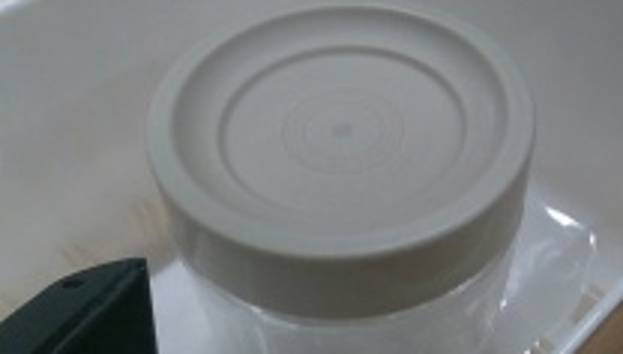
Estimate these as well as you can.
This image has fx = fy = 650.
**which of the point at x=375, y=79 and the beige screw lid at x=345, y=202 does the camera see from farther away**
the point at x=375, y=79

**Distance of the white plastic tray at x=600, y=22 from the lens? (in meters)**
about 0.177 meters

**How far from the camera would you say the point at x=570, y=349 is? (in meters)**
about 0.133 meters

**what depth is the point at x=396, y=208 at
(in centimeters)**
about 12.0 centimeters

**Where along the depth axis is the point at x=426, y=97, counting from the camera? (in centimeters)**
about 14.3 centimeters

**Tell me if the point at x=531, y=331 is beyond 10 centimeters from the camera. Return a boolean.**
true

